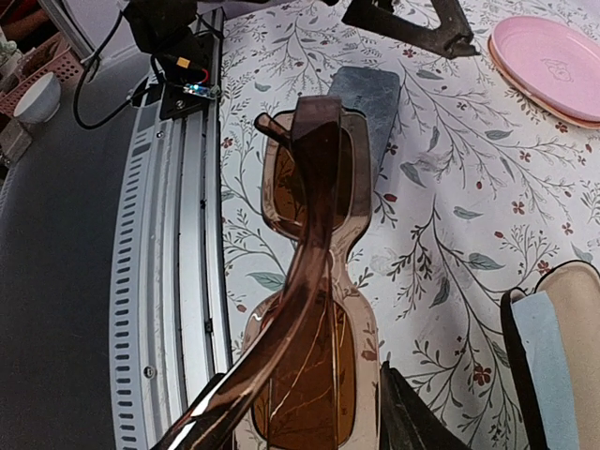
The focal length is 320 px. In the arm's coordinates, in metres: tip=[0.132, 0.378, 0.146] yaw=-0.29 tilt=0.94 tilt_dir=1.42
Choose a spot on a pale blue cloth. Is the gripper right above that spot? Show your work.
Pale blue cloth: at (534, 313)
Where the gripper would land: (305, 386)
Gap right in the image ≈ 0.144 m
Gap up in the image ≈ 0.025 m
Image right, in the arm's axes = (cos(yaw), sin(yaw)) = (cos(-0.29), sin(-0.29)) = (0.958, -0.286)
Image up, in the arm's axes = (-sin(yaw), cos(yaw)) = (0.286, 0.958)
Move = gap right × image right + gap up × image up = 0.144 × (0.958, -0.286) + 0.025 × (0.286, 0.958) = (0.145, -0.017) m
Goal = tip + move = (0.132, 0.378) + (0.145, -0.017) = (0.277, 0.361) m
Length of the move = √(0.145² + (-0.017)²) = 0.146 m
Lined up (within 0.02 m)? 0.146 ≥ 0.02, so no
